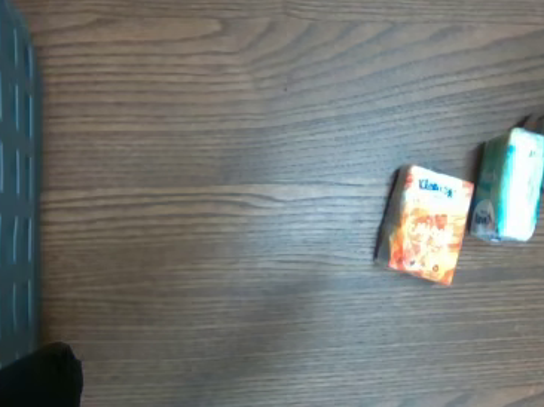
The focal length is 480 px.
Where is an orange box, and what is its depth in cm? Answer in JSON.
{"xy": [425, 220], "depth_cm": 33.5}
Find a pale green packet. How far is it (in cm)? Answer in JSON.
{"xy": [504, 219], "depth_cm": 32.3}
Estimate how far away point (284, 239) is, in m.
0.348
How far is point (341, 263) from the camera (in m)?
0.353
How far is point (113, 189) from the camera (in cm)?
33.3
